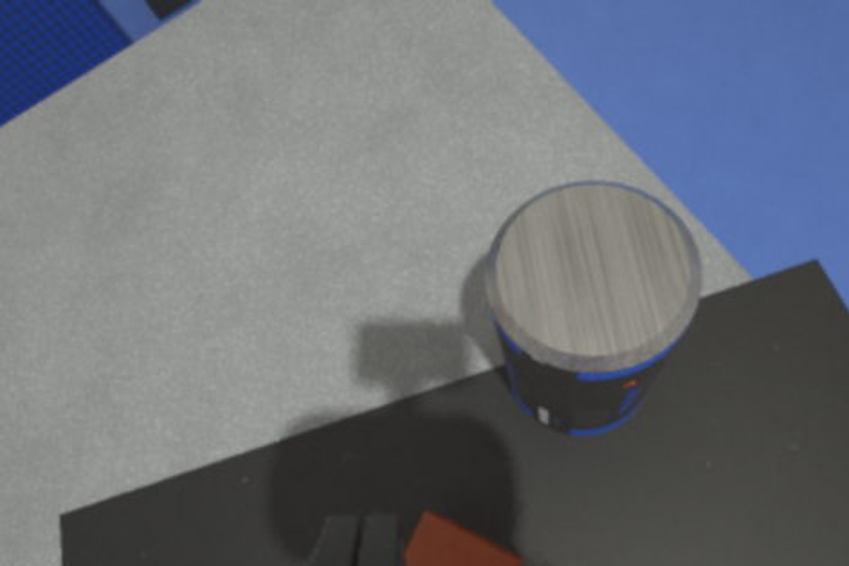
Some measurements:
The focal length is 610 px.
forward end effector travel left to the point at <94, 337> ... 0.24 m
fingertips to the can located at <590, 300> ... 0.10 m
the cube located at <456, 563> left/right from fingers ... 0.03 m to the right
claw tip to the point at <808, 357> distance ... 0.25 m
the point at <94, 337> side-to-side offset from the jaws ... 0.18 m to the left
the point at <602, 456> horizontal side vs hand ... right
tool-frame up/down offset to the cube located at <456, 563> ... 0.05 m down
